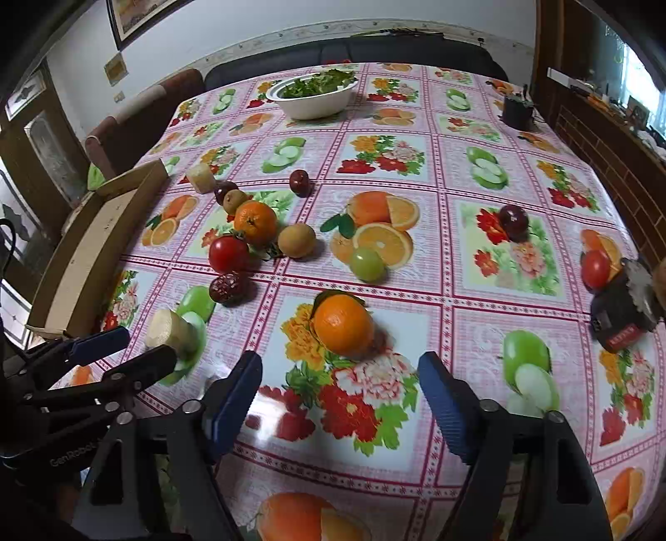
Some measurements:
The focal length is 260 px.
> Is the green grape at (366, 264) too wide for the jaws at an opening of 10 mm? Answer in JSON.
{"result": true}
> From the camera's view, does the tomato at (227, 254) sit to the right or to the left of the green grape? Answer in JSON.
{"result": "left"}
